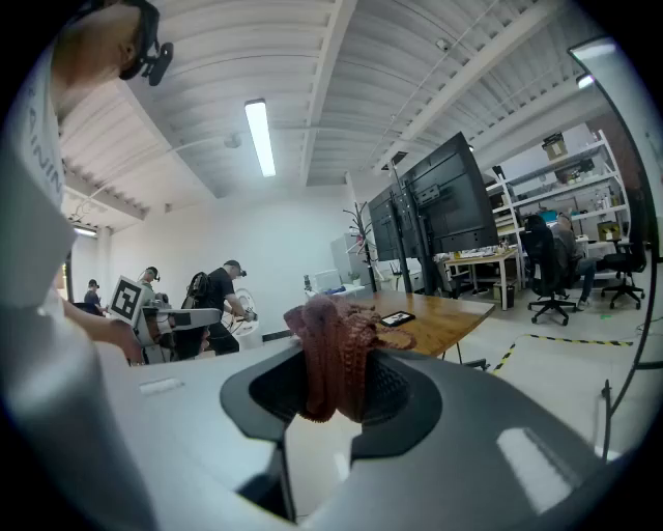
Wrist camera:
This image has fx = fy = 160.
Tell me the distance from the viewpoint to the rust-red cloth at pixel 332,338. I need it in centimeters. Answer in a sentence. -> In this image, the depth of the rust-red cloth at pixel 332,338 is roughly 8.3 cm.
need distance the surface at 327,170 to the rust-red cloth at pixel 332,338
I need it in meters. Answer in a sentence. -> The direct distance between the surface at 327,170 and the rust-red cloth at pixel 332,338 works out to 3.323 m.
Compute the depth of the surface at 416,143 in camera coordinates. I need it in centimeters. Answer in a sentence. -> The surface at 416,143 appears at a camera distance of 198.6 cm.
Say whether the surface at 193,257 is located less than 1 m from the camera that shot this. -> No.
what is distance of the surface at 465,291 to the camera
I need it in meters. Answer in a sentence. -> The distance from the camera to the surface at 465,291 is 1.585 m.
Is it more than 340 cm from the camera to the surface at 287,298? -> No.
